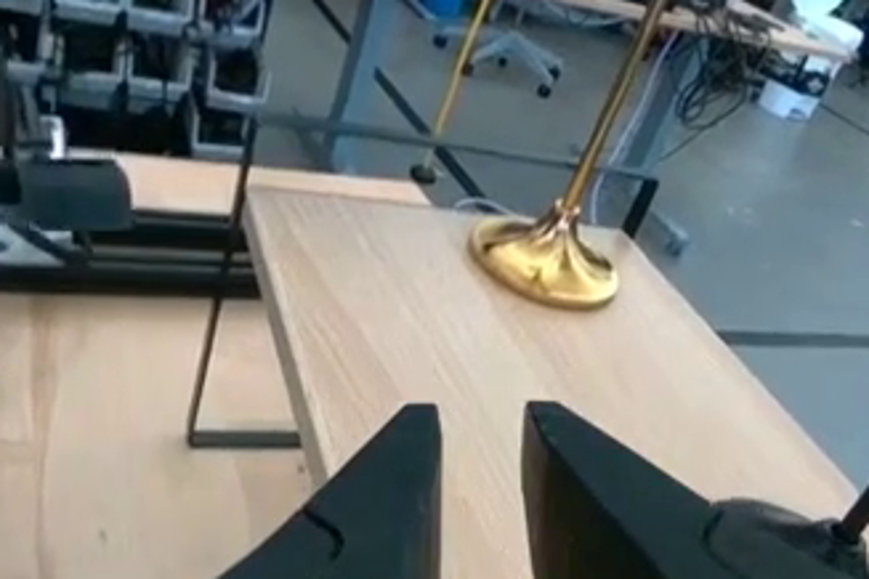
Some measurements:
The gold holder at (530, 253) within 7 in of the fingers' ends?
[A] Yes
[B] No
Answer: [B]
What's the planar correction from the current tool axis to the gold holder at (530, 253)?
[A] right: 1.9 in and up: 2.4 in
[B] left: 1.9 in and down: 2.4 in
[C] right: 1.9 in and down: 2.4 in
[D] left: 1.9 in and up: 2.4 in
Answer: [C]
